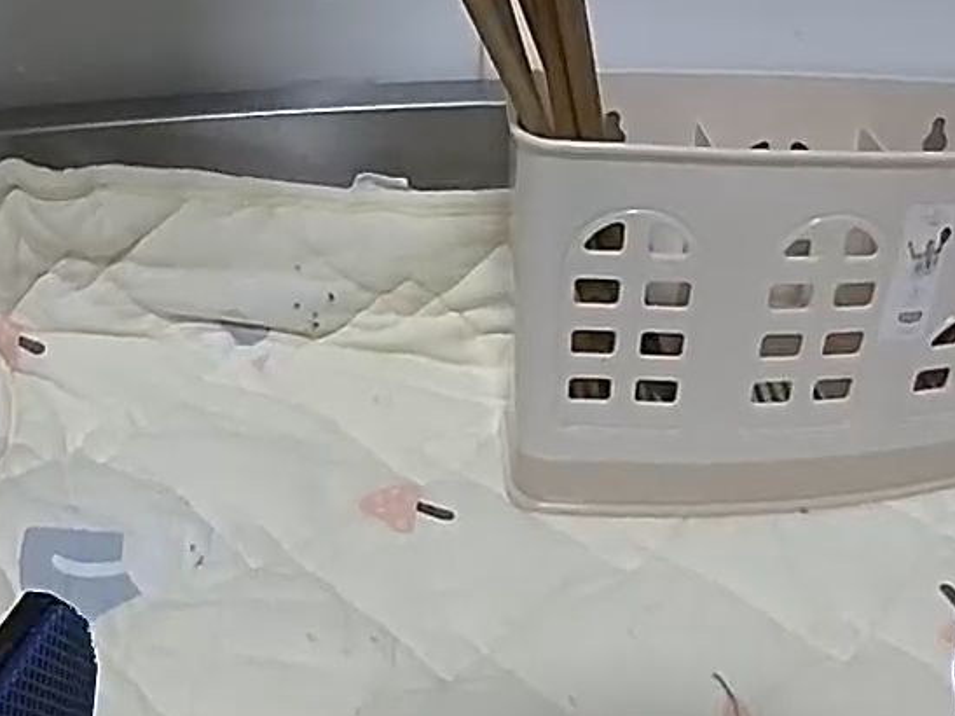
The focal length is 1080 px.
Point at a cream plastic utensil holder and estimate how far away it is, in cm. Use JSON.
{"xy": [762, 311], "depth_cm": 33.8}
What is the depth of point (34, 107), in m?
0.41
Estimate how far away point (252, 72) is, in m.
0.42
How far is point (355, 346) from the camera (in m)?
0.43
